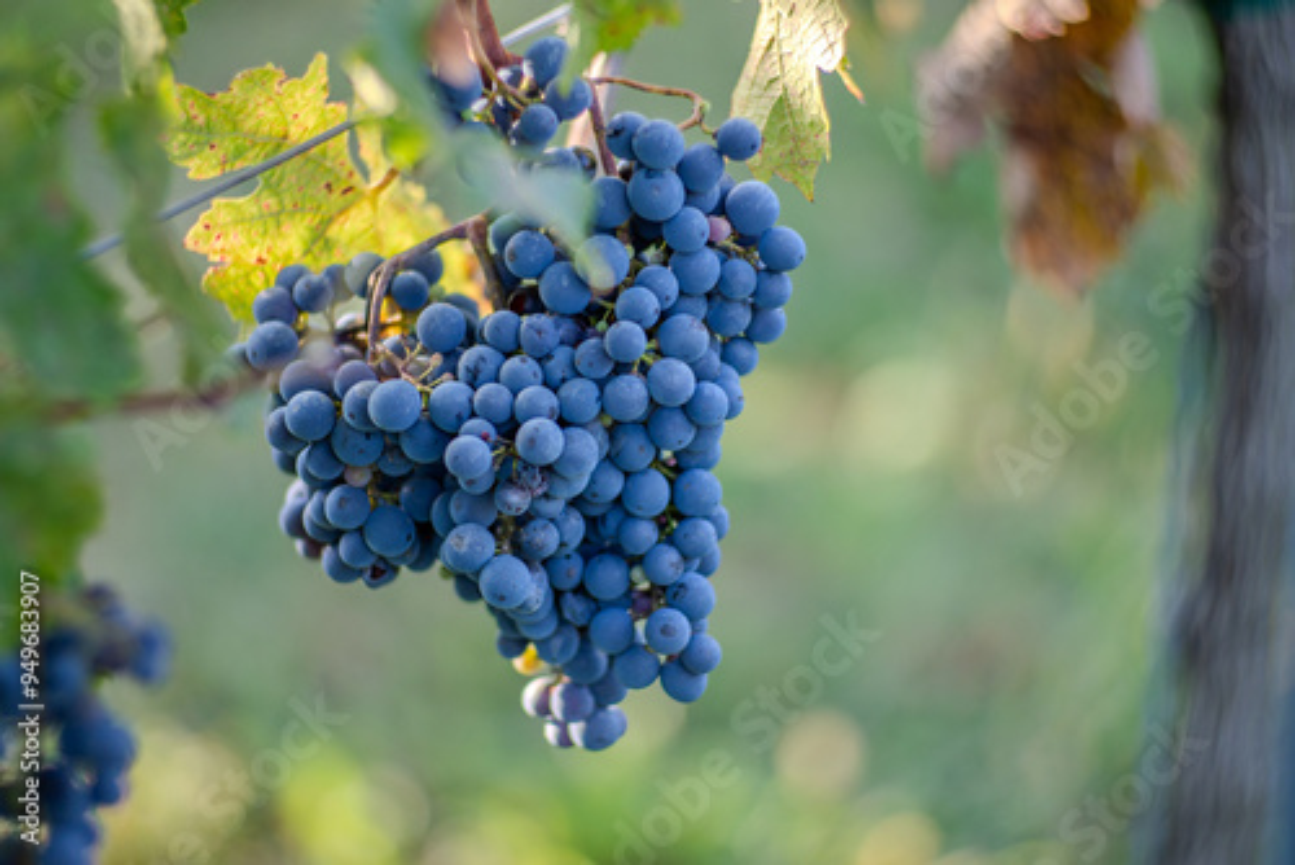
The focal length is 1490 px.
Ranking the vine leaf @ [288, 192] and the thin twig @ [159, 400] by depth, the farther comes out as the vine leaf.
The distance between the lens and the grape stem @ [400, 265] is thirty-seven centimetres.
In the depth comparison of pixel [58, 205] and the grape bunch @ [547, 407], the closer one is pixel [58, 205].
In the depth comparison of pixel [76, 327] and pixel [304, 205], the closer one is pixel [76, 327].
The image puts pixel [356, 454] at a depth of thirty-seven centimetres.
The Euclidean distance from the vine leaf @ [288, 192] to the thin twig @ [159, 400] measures eleven centimetres.
